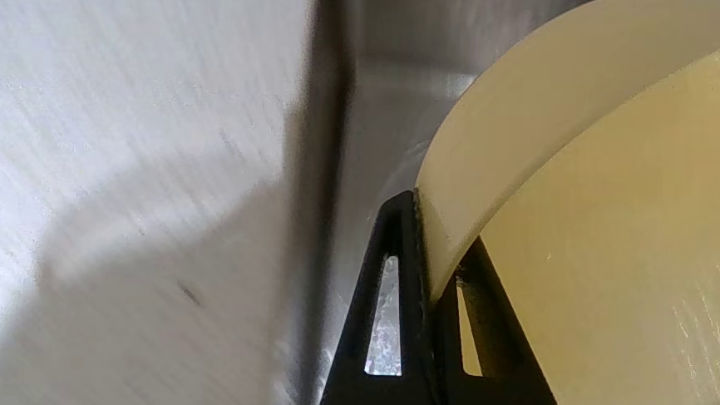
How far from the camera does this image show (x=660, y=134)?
0.484 feet

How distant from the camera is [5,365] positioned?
0.746 ft

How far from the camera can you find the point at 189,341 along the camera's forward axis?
0.229 m

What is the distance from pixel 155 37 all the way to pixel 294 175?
0.299 ft

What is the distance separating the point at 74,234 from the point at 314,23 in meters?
0.144

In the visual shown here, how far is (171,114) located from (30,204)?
0.074 metres

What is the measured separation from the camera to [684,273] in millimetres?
156

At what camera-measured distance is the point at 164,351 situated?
0.228m

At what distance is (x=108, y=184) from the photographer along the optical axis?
0.244 meters

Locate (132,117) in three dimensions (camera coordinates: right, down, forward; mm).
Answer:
(-103, -38, 248)

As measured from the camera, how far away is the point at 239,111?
24.9 centimetres

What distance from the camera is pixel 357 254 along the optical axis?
43.9 centimetres

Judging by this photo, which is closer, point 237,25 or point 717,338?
point 717,338

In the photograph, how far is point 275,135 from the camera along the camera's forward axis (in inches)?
9.66

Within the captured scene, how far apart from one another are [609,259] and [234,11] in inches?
7.57

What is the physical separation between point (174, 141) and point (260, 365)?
0.353 feet

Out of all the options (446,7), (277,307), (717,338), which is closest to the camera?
(717,338)

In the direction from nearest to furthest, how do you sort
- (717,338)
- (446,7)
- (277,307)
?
(717,338) → (277,307) → (446,7)

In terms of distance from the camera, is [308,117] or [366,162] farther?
[366,162]

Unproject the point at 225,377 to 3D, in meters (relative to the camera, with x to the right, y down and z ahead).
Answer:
(-0.057, 0.075, 0.227)

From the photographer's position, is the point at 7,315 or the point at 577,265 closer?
the point at 577,265

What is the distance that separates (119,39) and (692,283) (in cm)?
24.8

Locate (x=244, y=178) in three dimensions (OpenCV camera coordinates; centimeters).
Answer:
(-5.1, -1.0, 24.3)
